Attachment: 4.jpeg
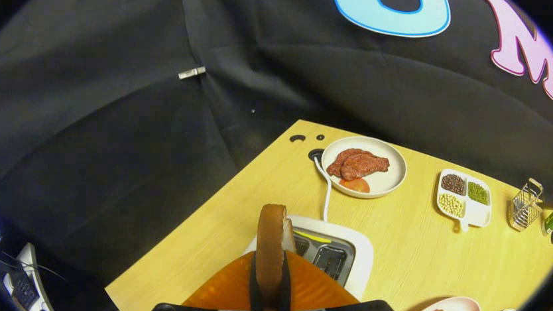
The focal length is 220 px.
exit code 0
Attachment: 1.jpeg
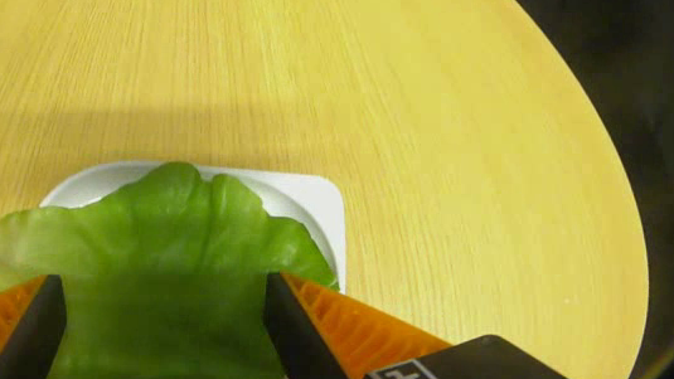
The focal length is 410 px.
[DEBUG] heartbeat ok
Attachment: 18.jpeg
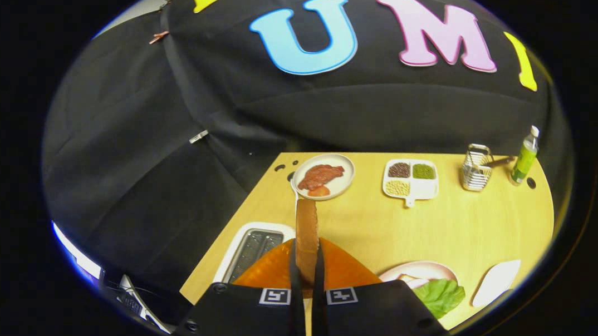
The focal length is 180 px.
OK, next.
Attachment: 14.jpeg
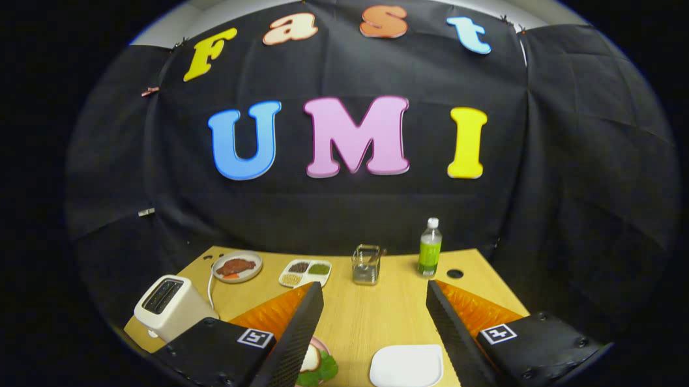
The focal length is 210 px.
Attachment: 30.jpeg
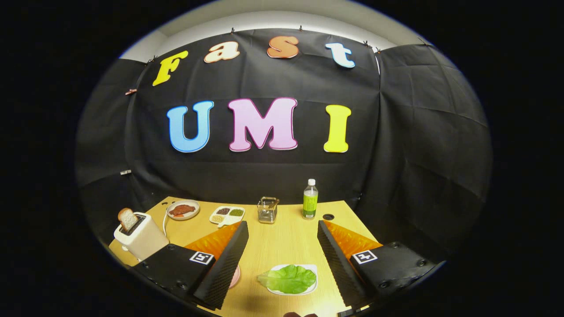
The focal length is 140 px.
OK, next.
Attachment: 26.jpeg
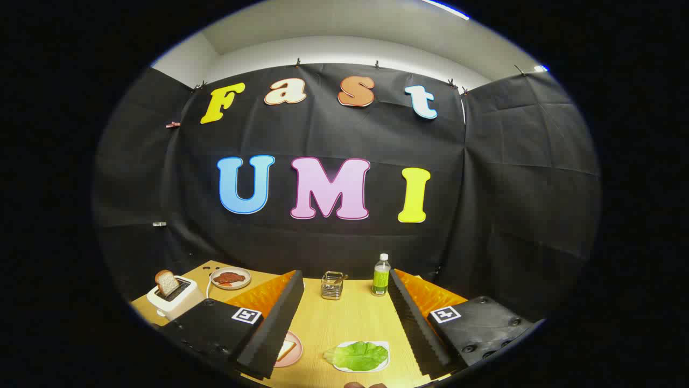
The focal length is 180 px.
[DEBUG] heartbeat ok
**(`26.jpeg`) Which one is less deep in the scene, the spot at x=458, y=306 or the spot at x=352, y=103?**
The spot at x=458, y=306

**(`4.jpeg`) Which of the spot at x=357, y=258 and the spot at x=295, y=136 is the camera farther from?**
The spot at x=295, y=136

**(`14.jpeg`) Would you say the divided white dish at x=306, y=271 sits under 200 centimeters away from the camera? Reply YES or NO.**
YES

